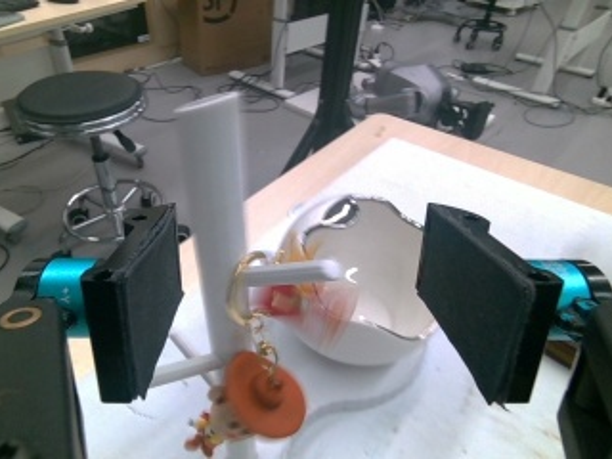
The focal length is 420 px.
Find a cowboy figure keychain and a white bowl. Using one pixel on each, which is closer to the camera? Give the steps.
Cowboy figure keychain: at (259, 402), depth ~ 18.5 cm
White bowl: at (354, 217), depth ~ 31.7 cm
Compare the depths: 18.5 < 31.7
Answer: cowboy figure keychain
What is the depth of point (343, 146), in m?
0.664
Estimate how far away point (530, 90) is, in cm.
250.2
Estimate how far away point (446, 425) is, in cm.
31.1
